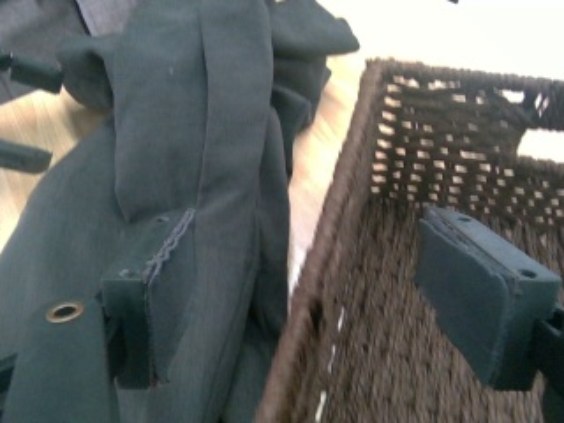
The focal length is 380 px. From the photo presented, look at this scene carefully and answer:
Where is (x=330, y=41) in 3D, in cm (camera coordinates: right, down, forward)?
(4.0, -14.2, 32.0)

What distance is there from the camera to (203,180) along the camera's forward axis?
0.218 metres

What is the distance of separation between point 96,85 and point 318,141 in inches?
8.32

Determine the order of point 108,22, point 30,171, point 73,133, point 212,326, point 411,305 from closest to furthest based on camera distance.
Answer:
point 212,326 < point 411,305 < point 30,171 < point 73,133 < point 108,22

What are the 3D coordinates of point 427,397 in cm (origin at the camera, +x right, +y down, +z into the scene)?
(7.9, 10.1, 20.8)

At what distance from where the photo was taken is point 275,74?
12.18 inches

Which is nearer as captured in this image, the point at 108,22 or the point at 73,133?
the point at 73,133

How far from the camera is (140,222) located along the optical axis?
0.231 meters

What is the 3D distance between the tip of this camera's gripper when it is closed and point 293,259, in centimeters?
16.7

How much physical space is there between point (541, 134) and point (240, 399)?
1.088 feet

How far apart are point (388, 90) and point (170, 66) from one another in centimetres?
13.8

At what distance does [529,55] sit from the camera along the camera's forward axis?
411mm

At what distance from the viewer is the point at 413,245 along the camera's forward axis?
0.264 m

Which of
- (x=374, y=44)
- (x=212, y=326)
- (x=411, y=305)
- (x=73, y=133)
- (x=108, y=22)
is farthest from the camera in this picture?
(x=108, y=22)

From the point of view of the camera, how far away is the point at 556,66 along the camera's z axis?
0.397 metres

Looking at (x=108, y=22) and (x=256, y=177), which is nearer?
(x=256, y=177)

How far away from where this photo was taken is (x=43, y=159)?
0.949 feet

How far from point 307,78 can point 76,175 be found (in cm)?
19.6

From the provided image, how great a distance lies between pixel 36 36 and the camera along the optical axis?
0.975 meters

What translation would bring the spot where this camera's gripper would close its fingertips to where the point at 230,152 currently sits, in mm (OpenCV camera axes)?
(-37, -40, 108)

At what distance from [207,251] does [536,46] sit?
16.89 inches

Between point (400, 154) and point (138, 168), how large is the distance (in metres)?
0.174

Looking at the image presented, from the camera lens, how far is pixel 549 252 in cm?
25.3

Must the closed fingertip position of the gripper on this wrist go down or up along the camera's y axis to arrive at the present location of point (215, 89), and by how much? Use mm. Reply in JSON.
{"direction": "up", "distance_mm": 79}

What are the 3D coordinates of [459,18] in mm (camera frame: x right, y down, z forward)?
(213, -232, 462)

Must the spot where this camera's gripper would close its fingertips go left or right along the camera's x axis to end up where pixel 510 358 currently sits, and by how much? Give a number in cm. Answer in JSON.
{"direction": "right", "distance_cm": 3.5}

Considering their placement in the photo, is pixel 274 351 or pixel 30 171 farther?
pixel 30 171
